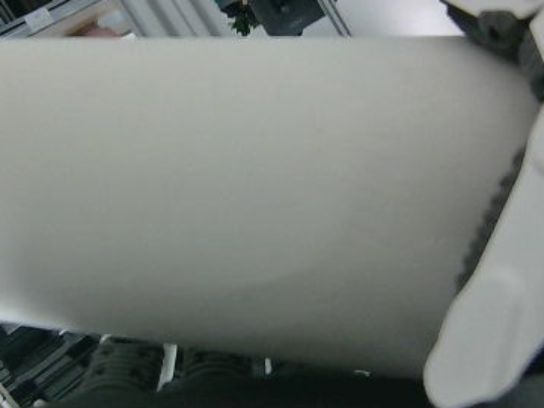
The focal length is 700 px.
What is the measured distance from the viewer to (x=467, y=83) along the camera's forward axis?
115 millimetres

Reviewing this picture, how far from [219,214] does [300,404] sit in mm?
34

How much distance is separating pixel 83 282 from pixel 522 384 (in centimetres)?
8.0

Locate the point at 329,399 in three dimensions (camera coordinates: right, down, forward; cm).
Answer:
(0.8, 2.8, 10.1)

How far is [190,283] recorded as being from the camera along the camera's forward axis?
0.122 m

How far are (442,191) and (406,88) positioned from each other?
1.8 cm

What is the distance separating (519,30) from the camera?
106 millimetres

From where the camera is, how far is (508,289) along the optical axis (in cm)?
8.1

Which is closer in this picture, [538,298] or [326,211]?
[538,298]

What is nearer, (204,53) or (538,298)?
(538,298)

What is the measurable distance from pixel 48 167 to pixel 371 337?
0.210 ft

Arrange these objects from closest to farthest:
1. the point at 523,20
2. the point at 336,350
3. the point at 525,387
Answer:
the point at 525,387
the point at 523,20
the point at 336,350

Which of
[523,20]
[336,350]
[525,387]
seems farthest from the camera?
[336,350]

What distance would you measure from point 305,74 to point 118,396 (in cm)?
6.0

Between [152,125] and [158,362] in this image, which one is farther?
[158,362]

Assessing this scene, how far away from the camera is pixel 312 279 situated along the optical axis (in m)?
0.117

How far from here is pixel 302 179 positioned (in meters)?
0.114

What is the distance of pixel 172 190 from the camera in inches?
4.64

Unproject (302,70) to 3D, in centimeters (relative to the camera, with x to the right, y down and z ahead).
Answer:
(0.5, -2.3, 11.9)

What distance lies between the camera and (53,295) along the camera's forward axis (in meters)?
0.134

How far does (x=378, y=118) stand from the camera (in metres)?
0.114

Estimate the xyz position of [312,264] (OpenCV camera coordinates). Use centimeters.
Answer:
(0.7, 1.0, 11.6)
